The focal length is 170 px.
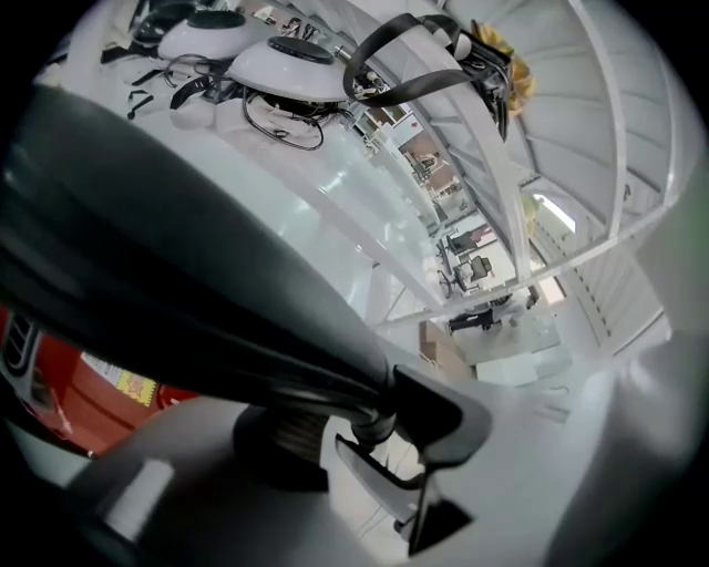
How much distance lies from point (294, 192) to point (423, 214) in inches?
35.68

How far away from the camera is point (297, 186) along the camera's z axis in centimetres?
35.7

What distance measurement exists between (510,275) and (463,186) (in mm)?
3753

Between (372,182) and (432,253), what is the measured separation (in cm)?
49.8

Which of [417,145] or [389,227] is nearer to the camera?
[389,227]

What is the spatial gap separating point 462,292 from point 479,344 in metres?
1.215

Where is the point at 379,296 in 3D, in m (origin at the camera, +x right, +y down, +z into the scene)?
(0.152, 0.093, 1.201)

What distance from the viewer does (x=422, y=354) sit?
1.645m

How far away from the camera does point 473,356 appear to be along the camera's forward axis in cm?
258.8

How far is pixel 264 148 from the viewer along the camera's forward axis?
0.289 m

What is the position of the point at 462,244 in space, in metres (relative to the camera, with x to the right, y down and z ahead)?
(2.759, -1.047, 3.964)

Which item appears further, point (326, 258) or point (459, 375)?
point (459, 375)

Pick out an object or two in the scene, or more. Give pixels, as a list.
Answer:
- dark handle (187,277)

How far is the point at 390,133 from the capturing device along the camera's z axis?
10.909 ft

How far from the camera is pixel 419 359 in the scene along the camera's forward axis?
1.101 metres

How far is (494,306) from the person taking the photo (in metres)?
2.451

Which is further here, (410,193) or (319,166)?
(410,193)

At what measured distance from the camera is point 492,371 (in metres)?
2.223
